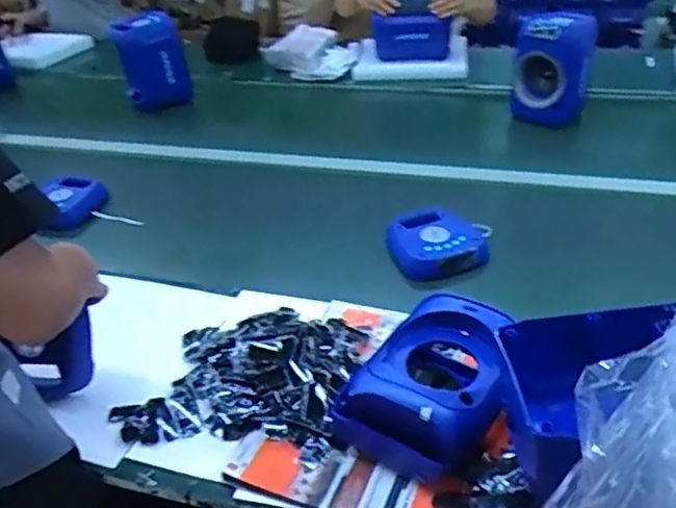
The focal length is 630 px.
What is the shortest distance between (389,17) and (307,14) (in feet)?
3.65

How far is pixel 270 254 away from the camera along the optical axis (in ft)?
5.69

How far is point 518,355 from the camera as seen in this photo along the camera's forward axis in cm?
68.2

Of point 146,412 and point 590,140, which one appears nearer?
point 146,412

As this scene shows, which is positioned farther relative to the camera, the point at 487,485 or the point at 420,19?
the point at 420,19

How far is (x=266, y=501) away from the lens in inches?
29.55

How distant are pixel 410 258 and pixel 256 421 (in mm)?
421

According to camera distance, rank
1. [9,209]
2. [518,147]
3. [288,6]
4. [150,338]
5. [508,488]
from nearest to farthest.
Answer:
[9,209] → [508,488] → [150,338] → [518,147] → [288,6]

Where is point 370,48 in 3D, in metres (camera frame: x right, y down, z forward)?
(0.093, -0.582, 1.791)

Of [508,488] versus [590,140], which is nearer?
[508,488]

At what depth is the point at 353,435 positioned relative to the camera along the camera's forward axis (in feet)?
2.61

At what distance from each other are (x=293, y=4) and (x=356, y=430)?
2180 millimetres

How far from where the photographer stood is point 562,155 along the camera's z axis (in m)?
1.63

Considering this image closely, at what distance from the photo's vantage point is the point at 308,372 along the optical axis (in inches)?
32.82

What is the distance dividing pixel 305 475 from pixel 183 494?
0.15 metres

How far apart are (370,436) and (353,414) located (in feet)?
0.13

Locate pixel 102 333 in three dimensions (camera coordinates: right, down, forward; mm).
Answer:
(-360, 121, 965)

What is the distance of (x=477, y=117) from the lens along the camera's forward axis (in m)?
1.60

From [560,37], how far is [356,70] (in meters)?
0.57

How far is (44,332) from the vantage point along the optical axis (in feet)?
1.83

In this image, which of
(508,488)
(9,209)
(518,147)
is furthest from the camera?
(518,147)

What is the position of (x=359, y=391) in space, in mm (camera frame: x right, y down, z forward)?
(26, 168, 773)

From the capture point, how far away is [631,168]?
1.65 metres
